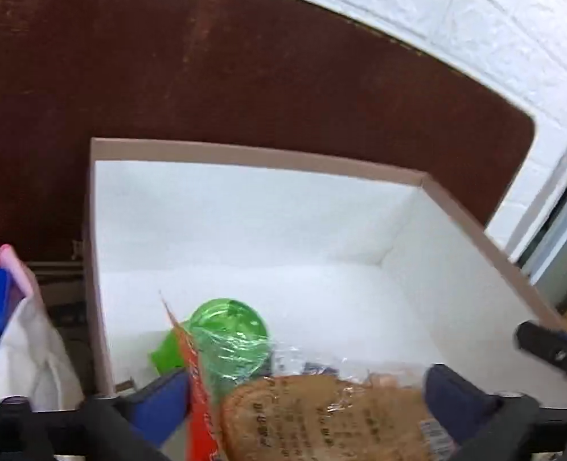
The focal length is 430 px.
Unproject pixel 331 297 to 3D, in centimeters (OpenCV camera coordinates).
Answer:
(4.4, 6.2, 38.9)

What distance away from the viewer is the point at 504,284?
313mm

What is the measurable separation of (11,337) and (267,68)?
232 mm

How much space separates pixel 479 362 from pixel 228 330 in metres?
0.239

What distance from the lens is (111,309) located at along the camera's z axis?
0.295 m

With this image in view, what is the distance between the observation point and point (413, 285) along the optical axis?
0.409 metres

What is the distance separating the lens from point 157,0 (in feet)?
0.746

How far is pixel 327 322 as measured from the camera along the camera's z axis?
0.363 metres

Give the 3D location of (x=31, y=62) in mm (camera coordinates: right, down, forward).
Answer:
(-156, -106, 214)

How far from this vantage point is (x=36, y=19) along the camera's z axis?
0.200 meters

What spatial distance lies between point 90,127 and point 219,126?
3.58 inches

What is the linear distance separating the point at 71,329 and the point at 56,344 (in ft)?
0.244

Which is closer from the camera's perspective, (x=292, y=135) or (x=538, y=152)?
(x=292, y=135)

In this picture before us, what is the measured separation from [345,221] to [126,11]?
261 mm

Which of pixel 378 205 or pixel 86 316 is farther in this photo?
pixel 378 205

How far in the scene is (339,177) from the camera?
35.4 centimetres

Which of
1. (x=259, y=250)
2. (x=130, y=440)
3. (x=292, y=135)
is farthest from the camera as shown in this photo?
(x=259, y=250)

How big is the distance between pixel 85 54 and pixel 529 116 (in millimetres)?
452

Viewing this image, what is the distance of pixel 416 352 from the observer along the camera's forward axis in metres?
0.368

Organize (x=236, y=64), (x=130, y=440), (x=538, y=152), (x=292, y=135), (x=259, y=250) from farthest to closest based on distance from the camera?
1. (x=538, y=152)
2. (x=259, y=250)
3. (x=292, y=135)
4. (x=236, y=64)
5. (x=130, y=440)

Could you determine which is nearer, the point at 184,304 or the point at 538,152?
the point at 184,304

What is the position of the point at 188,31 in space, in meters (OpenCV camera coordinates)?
(-0.062, -0.128, 0.247)

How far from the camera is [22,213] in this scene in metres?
0.266
